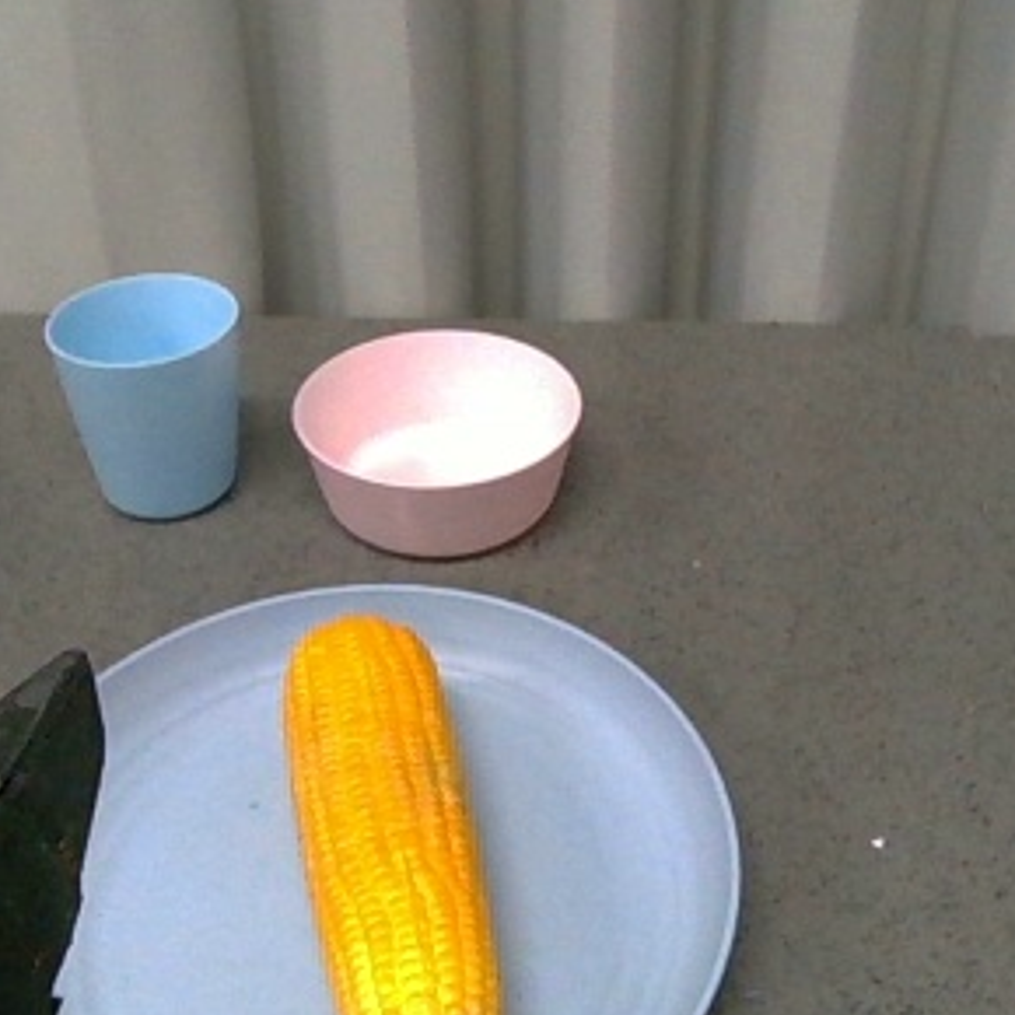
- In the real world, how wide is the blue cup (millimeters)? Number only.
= 65
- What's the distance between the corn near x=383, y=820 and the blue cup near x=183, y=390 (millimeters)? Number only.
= 223
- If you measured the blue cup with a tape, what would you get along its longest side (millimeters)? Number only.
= 104
